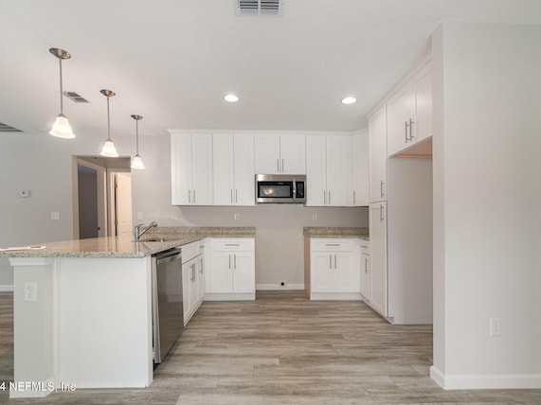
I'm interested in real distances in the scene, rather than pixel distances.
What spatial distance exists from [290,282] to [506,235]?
315cm

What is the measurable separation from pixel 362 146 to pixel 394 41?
221cm

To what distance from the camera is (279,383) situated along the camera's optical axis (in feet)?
6.43

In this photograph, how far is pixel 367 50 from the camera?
216cm

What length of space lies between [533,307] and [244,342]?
2261 millimetres

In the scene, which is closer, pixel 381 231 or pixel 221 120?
pixel 381 231

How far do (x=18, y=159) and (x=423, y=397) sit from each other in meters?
6.03

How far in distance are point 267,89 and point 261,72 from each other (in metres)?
0.34

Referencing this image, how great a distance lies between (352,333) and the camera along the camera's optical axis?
110 inches

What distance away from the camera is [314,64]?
2367mm

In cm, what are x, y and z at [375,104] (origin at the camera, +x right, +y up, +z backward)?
(124, 115, -322)

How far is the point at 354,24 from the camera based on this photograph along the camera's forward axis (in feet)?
6.12

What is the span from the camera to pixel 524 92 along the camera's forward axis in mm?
1899

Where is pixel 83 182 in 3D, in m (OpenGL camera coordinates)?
(-4.54, 0.49, -6.78)

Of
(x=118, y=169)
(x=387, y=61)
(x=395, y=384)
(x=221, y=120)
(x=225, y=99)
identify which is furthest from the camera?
(x=118, y=169)

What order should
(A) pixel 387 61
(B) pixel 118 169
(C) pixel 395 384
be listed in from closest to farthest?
(C) pixel 395 384 < (A) pixel 387 61 < (B) pixel 118 169

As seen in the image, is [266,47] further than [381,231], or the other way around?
[381,231]

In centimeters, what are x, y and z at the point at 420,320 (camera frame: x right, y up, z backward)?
(165, -130, -301)

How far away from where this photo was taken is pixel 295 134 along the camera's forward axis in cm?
422

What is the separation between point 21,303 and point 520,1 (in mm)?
3717

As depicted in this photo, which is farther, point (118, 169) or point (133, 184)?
point (118, 169)

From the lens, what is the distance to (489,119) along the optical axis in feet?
6.22

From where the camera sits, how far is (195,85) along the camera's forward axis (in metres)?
2.74
